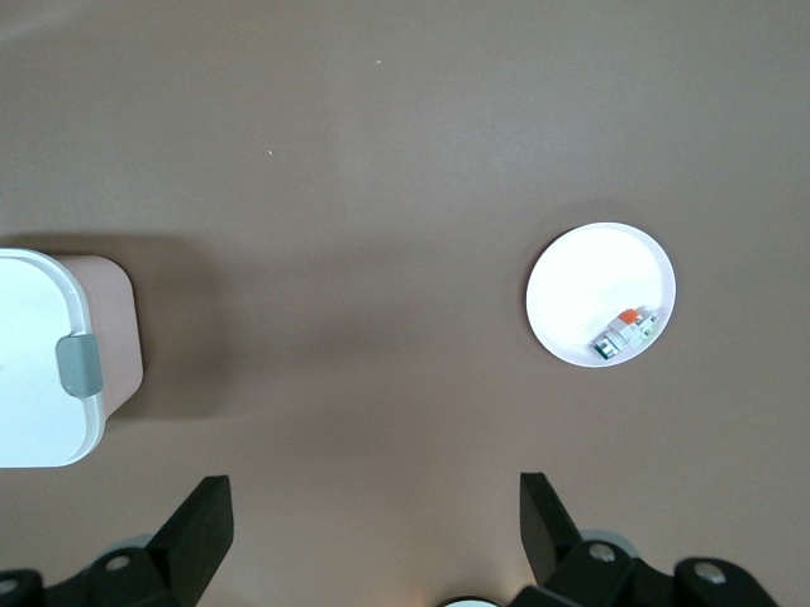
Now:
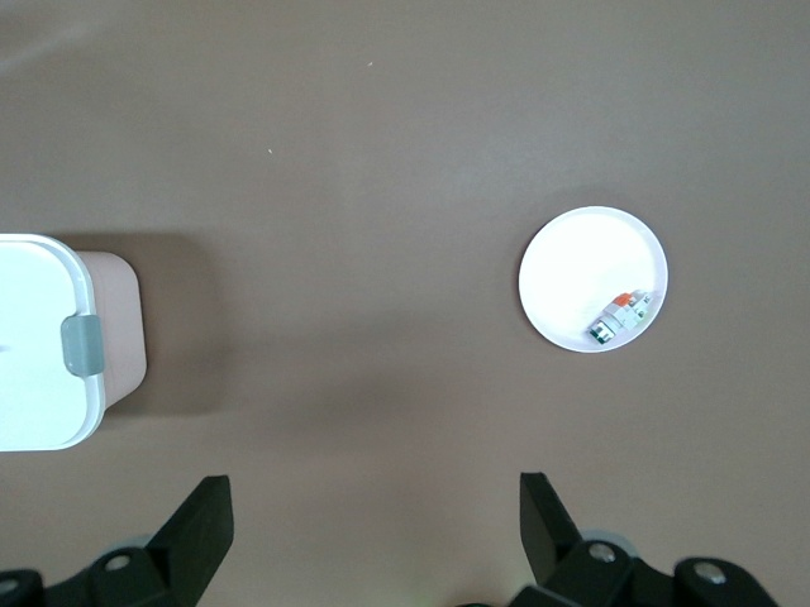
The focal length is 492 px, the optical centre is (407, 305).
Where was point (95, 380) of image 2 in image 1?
[94, 399]
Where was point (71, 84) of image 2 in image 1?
[52, 72]
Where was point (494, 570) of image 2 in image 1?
[488, 567]
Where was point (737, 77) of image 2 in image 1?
[762, 91]
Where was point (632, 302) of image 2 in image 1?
[638, 321]
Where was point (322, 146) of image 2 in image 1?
[325, 149]
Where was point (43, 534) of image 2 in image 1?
[42, 530]
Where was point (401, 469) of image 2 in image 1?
[401, 474]
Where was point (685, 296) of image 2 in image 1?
[690, 313]
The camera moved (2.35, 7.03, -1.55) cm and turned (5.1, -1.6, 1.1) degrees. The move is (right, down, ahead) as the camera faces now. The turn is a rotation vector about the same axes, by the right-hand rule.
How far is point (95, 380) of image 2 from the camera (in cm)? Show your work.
Match in image 1: (94, 399)
Lens distortion: small
Without the rotation = (94, 399) rotated by (-5.1, 1.6, -1.1) degrees = (109, 449)
Parallax in y = 449 - 380 = 69 px
Pixels from centre = 449 - 305 = 144 px
Depth = (focal length * move down - pixels from centre * move ahead) / parallax = (492 * 7.03 - 144 * (-1.55)) / 69 = (3458.76 - (-223.2)) / 69 = 3681.96 / 69 = 53.4 cm
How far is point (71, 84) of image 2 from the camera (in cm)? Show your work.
Match in image 1: (52, 72)
Lens distortion: small
Without the rotation = (52, 72) rotated by (-5.1, 1.6, -1.1) degrees = (81, 134)
Parallax in y = 134 - 84 = 50 px
Pixels from centre = 134 - 305 = -171 px
Depth = (focal length * move down - pixels from centre * move ahead) / parallax = (492 * 7.03 - (-171) * (-1.55)) / 50 = (3458.76 - 265.05) / 50 = 3193.71 / 50 = 63.9 cm
